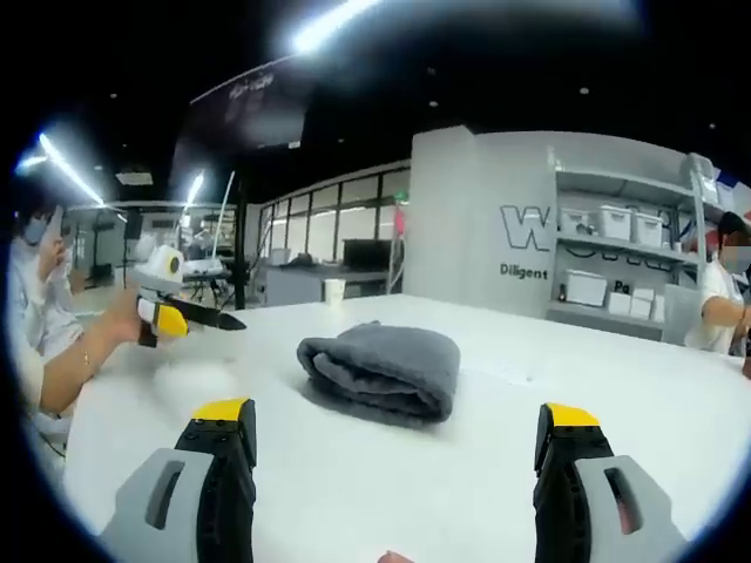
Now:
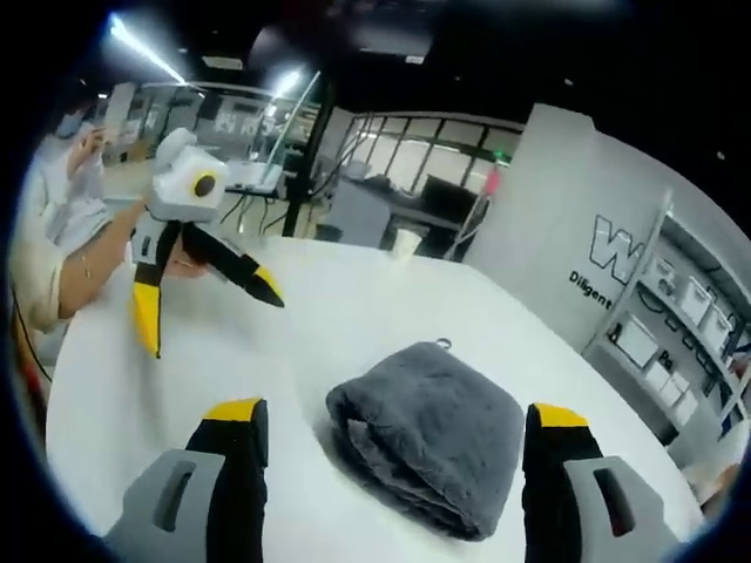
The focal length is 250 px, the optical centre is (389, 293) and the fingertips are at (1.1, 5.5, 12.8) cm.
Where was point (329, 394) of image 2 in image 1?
[297, 349]
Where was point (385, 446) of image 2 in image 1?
[341, 361]
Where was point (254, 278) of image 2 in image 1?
[222, 316]
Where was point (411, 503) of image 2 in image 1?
[379, 407]
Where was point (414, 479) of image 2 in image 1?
[368, 375]
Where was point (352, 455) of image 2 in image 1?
[325, 387]
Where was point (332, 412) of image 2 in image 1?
[303, 362]
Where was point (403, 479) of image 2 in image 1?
[360, 380]
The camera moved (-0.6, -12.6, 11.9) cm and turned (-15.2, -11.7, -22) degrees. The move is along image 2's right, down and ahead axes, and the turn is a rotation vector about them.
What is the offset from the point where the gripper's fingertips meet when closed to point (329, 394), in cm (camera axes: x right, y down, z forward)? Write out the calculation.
Match in image 1: (297, 349)
Lens distortion: small
Without the rotation = (297, 349) rotated by (15.2, 11.7, 22) degrees = (350, 255)
Disparity in y = 255 - 394 = -139 px
Pixels from centre = 255 - 293 = -38 px
Depth = (focal length * move down - pixels from centre * move ahead) / disparity = (250 * (-12.6) - (-38) * 11.9) / (-139) = (-3150 - (-452.2)) / (-139) = -2697.8 / (-139) = 19.4 cm
Right of the camera ~ -5.1 cm
Down from the camera ~ 8.6 cm
Offset = (right, down, depth) - fingertips = (-5.1, 8.6, 19.4) - (1.1, 5.5, 12.8) = (-6.2, 3.1, 6.6) cm
Between the fingers? no
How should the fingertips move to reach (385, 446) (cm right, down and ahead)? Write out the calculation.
Match in image 1: (341, 361)
Lens distortion: too large to triangulate
Depth by eye ~ 16.2 cm
Right of the camera ~ -0.3 cm
Down from the camera ~ 11.5 cm
Offset = (right, down, depth) - fingertips = (-0.3, 11.5, 16.2) - (1.1, 5.5, 12.8) = (-1.4, 6.0, 3.4) cm
Between the fingers? no
